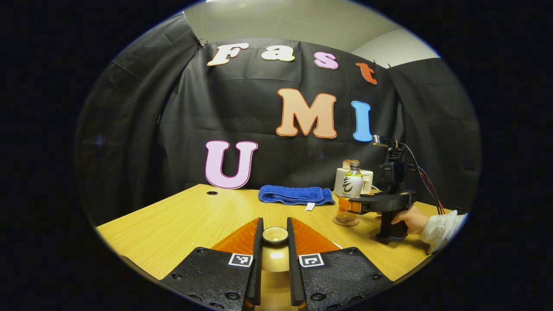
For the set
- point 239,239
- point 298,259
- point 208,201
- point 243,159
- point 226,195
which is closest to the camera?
point 298,259

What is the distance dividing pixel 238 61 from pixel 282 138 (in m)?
0.70

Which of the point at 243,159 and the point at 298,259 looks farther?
the point at 243,159

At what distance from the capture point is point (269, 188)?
0.61 m

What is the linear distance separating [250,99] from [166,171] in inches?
26.02

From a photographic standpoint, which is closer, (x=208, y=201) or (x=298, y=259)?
(x=298, y=259)

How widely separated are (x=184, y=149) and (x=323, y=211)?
30.36 inches

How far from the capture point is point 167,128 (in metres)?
0.57

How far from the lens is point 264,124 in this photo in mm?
728

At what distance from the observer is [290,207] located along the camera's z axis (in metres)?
0.48

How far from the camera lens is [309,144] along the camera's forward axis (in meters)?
0.74

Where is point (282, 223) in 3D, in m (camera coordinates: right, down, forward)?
(0.020, 0.209, 0.351)

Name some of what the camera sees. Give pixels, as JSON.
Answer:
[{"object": "teacup lid", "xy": [274, 235]}]

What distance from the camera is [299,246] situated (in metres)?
0.09

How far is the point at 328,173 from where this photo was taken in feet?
2.44

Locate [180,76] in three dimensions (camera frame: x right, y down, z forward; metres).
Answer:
(-0.619, -0.605, 0.587)

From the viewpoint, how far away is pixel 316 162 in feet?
2.45

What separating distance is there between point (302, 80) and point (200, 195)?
0.89m
